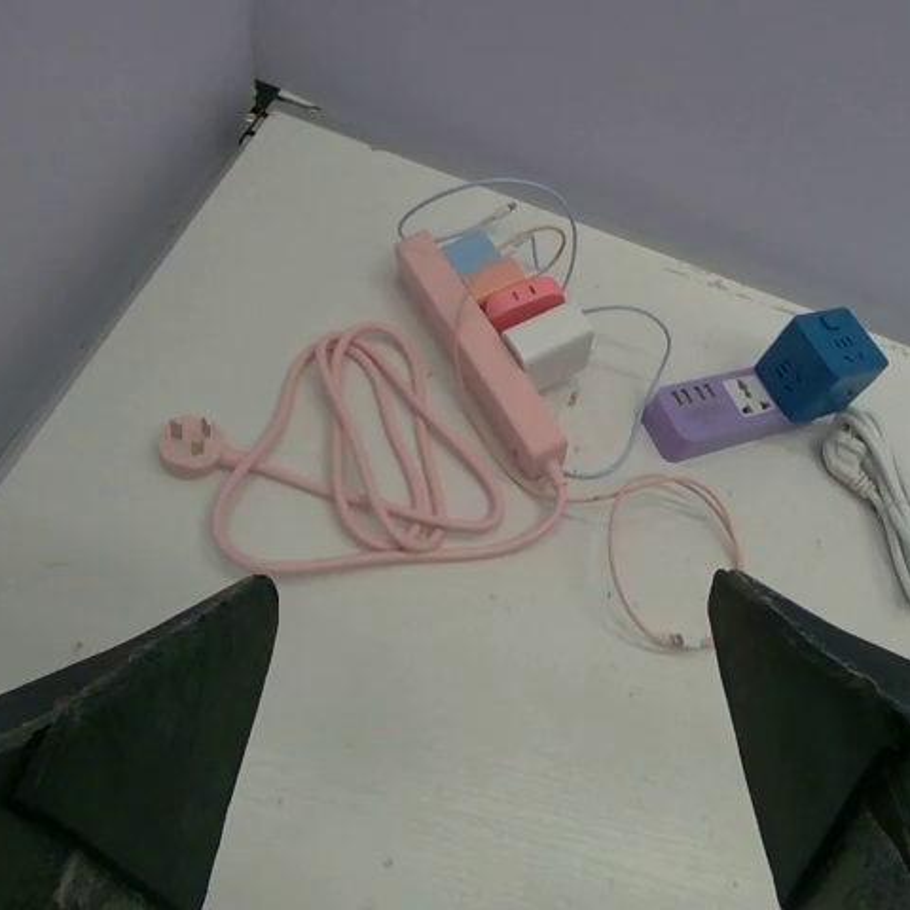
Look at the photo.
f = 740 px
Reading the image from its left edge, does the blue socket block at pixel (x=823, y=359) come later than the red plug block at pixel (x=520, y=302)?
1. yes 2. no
1
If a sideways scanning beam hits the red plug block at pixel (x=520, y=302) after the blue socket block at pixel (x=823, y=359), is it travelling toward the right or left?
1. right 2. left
2
